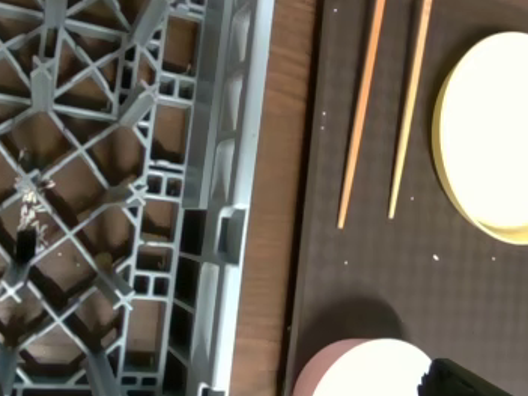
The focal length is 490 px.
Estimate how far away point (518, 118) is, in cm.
44.6
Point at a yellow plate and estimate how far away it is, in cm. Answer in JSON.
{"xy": [515, 134], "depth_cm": 44.4}
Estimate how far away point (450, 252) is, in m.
0.42
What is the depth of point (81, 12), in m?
0.32
